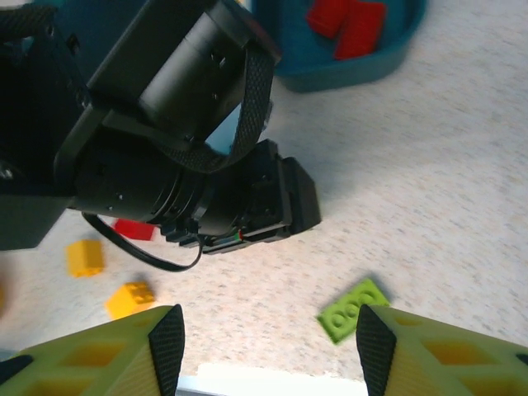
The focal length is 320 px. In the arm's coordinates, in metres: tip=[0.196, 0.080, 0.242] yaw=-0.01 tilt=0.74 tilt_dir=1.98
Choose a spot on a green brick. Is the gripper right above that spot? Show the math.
Green brick: at (338, 319)
Going straight down, the gripper lands at: (354, 283)
Offset right in the picture ≈ -0.016 m
Offset up in the picture ≈ -0.033 m
Picture right, in the arm's axes = (cos(yaw), sin(yaw)) = (cos(-0.01), sin(-0.01)) = (1.000, -0.010)
Picture up, in the arm's axes = (-sin(yaw), cos(yaw)) = (0.010, 1.000)
Move = offset right × picture right + offset up × picture up = -0.016 × (1.000, -0.010) + (-0.033) × (0.010, 1.000) = (-0.016, -0.033) m
New position = tip + move = (0.196, 0.080) + (-0.016, -0.033) = (0.180, 0.047) m
Distance to move = √((-0.016)² + (-0.033)²) = 0.037 m
Lined up (within 0.02 m)? 0.037 ≥ 0.02, so no
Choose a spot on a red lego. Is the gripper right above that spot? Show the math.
Red lego: at (140, 231)
Going straight down, the gripper lands at: (354, 283)
Offset right in the picture ≈ -0.242 m
Offset up in the picture ≈ 0.059 m
Picture right, in the arm's axes = (cos(yaw), sin(yaw)) = (cos(-0.01), sin(-0.01)) = (1.000, -0.010)
Picture up, in the arm's axes = (-sin(yaw), cos(yaw)) = (0.010, 1.000)
Move = offset right × picture right + offset up × picture up = -0.242 × (1.000, -0.010) + 0.059 × (0.010, 1.000) = (-0.241, 0.061) m
New position = tip + move = (0.196, 0.080) + (-0.241, 0.061) = (-0.045, 0.141) m
Distance to move = √((-0.241)² + 0.061²) = 0.249 m
Lined up (within 0.02 m)? 0.249 ≥ 0.02, so no
